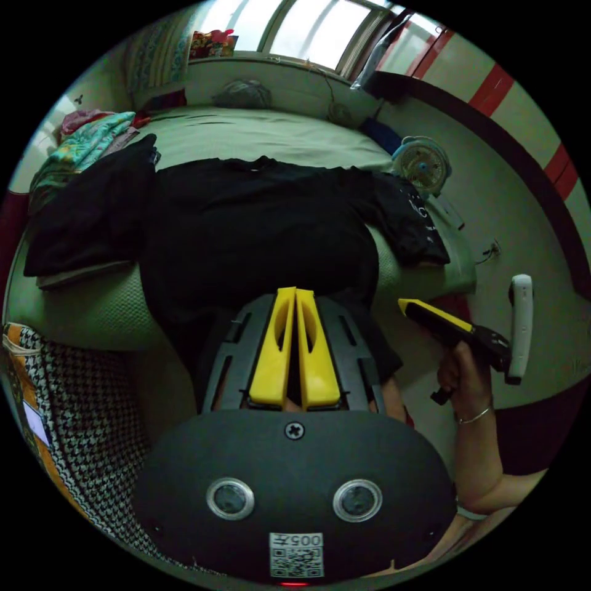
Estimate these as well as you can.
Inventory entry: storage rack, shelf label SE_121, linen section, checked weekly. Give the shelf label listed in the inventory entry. The shelf label is SE_121.
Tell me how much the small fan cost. Can't tell from the photo.
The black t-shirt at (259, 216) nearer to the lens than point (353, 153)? Yes.
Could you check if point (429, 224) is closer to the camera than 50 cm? No.
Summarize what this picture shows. A fisheye view from a black and yellow gripper shows a bedroom where dark clothes lie on a bed with a pale green cover, while a person's hand holds a second gripper at the right.
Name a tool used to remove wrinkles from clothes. A clothes iron.
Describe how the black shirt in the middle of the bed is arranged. It is spread out flat, with its lower part hanging over the edge.
